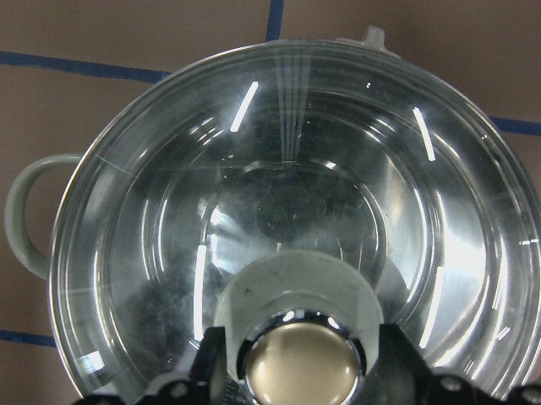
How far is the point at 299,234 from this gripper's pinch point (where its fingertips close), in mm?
102

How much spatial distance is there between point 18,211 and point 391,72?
0.638 feet

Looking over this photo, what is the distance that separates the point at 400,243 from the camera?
0.803ft

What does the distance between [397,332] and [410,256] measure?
0.352 ft

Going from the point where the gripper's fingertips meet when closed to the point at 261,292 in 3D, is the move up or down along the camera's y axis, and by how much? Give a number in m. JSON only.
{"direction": "up", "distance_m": 0.025}

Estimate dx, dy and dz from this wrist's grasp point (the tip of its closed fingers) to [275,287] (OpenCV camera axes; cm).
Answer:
(-1.1, -2.7, -1.8)

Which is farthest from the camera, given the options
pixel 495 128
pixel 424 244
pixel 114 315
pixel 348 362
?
pixel 424 244

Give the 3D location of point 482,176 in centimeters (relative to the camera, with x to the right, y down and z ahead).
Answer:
(10.0, -1.3, 18.6)

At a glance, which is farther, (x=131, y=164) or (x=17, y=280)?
(x=17, y=280)

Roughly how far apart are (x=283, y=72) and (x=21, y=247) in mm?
159

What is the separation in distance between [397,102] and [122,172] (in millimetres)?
136

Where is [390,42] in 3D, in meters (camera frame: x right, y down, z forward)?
(0.090, -0.122, 0.296)

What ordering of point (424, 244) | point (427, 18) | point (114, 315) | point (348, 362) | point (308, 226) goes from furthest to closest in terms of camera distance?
point (427, 18)
point (308, 226)
point (424, 244)
point (114, 315)
point (348, 362)

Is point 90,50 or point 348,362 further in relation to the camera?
point 90,50

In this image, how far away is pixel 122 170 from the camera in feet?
0.621

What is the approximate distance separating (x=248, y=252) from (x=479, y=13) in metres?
0.246

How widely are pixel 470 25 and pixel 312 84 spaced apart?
18.5 centimetres

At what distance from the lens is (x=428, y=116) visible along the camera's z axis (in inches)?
7.25

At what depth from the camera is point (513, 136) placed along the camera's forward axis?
0.304 meters

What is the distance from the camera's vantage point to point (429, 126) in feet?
0.615

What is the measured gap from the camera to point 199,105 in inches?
7.29

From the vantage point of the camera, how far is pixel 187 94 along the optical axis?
0.586 feet

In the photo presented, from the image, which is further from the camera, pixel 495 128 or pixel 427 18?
pixel 427 18

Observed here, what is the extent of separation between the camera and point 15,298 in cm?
32.8

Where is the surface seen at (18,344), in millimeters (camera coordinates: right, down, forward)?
(-217, 121, 334)

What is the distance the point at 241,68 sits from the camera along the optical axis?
177 mm

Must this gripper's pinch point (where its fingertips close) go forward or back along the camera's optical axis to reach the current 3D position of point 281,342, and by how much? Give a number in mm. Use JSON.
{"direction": "back", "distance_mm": 32}
